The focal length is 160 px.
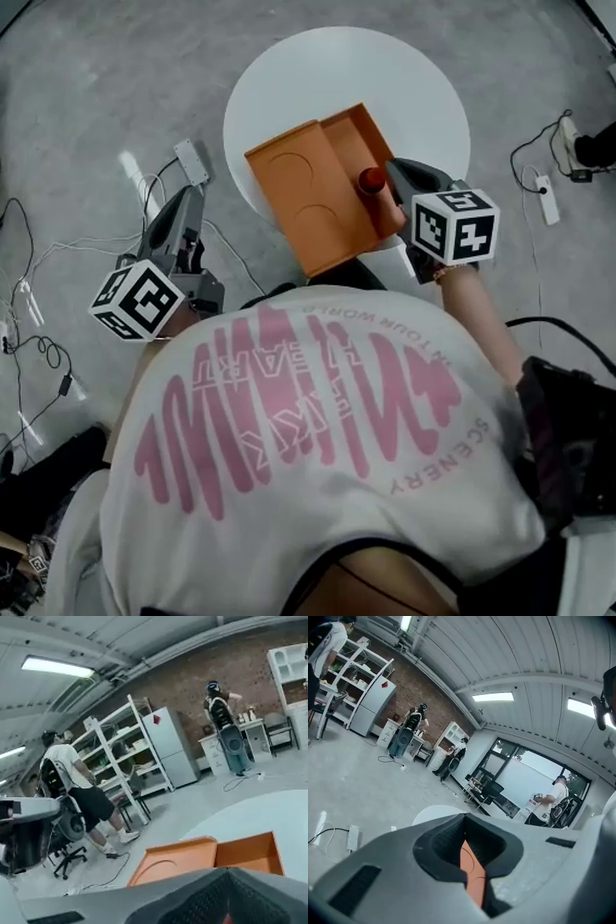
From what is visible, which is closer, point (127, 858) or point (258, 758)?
point (127, 858)

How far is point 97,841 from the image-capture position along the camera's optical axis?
6.930 feet

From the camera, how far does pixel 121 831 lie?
2.306 m

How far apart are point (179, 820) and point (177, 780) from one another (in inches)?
55.51

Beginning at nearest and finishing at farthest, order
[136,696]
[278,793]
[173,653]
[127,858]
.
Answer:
[278,793]
[127,858]
[173,653]
[136,696]

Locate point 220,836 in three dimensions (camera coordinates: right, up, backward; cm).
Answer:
(14.6, -15.7, -34.0)

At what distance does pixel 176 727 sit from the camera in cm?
322.7

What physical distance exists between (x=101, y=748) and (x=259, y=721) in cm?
335.2

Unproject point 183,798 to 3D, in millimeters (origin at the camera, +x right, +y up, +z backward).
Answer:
(477, -478, -2715)

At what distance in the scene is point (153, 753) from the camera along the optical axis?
11.065 ft

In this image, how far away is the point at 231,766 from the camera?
2.510 m

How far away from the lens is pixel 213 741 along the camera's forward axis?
113.01 inches

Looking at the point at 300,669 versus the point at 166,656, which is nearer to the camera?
the point at 300,669

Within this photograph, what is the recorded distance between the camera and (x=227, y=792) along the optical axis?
2090 mm

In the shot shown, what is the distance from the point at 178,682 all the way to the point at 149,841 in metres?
3.140

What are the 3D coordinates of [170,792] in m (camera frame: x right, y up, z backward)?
(0.337, -0.463, -3.489)

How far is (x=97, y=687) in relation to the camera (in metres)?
3.664

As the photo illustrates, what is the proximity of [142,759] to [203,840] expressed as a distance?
403.1 centimetres

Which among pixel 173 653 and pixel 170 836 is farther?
pixel 173 653

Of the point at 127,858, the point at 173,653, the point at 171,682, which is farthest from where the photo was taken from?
the point at 171,682

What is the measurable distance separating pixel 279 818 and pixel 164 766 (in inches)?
124.28

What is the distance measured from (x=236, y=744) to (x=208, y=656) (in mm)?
2095

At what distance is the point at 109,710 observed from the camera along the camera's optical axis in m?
4.415
